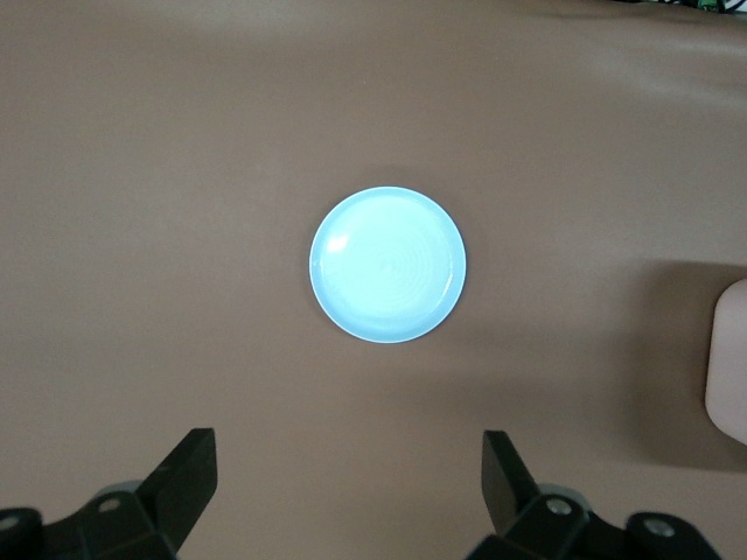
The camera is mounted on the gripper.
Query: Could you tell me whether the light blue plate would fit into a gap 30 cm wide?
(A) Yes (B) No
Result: (A) Yes
